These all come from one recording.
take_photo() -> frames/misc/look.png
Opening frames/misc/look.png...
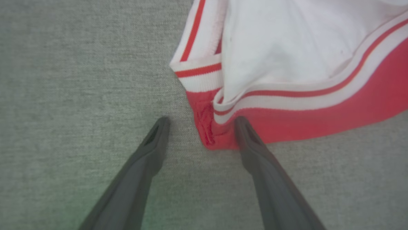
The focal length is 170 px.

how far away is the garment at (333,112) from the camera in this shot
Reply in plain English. I'd estimate 0.101 m.
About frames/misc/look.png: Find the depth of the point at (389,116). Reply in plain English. 0.109 m or so.
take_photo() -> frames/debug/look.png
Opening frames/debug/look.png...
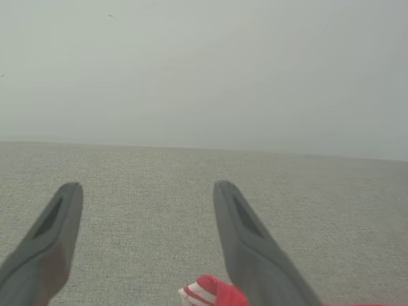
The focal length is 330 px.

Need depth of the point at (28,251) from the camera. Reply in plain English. Maybe 0.072 m.
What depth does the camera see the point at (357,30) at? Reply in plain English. It's 0.653 m away.
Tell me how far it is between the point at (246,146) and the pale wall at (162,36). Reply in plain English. About 0.284 m.
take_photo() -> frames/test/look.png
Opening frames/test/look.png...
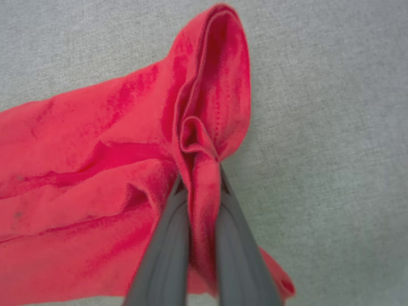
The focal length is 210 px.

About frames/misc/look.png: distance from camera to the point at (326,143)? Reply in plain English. That's 0.107 m.
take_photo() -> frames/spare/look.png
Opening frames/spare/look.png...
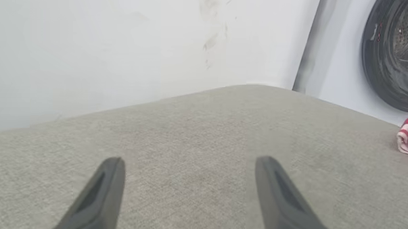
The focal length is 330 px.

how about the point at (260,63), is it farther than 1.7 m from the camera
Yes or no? no
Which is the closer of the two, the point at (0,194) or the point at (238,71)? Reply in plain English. Should be the point at (0,194).
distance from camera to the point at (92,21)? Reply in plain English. Depth: 0.511 m.
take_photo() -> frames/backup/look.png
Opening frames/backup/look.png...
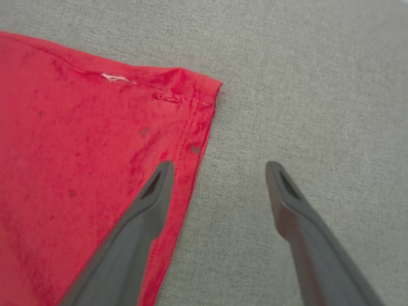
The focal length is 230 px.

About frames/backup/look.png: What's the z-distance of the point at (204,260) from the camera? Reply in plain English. Close to 0.156 m.
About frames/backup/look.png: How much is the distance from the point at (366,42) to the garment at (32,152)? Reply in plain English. Roughly 0.319 m.
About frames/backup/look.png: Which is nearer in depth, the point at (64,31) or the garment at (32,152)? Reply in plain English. The garment at (32,152) is closer.
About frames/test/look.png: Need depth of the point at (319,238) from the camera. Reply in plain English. Somewhere near 0.127 m.
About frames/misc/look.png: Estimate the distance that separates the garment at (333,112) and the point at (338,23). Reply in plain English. Just about 0.059 m.
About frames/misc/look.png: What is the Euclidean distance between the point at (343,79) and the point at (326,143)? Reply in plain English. My estimate is 0.042 m.
